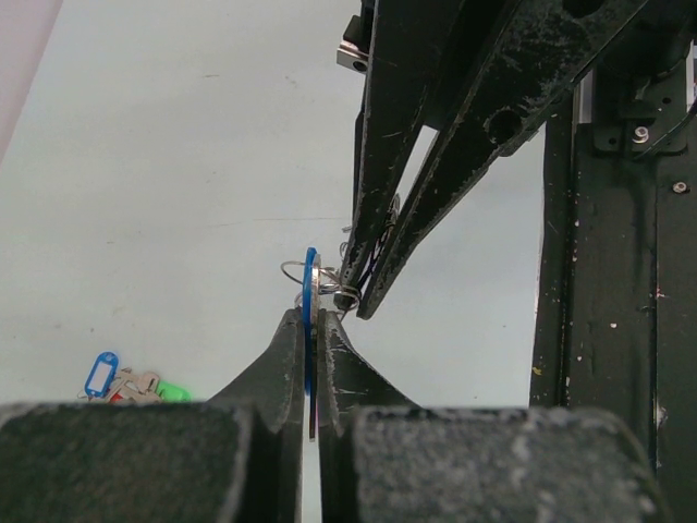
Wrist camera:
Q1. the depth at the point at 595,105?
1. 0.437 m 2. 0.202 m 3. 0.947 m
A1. 1

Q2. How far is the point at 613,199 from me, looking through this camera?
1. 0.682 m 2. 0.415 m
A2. 2

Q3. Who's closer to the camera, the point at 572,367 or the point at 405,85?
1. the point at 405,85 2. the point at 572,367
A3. 1

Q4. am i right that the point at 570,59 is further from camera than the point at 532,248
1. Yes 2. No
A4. 2

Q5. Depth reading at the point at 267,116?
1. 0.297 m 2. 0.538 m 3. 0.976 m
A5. 2

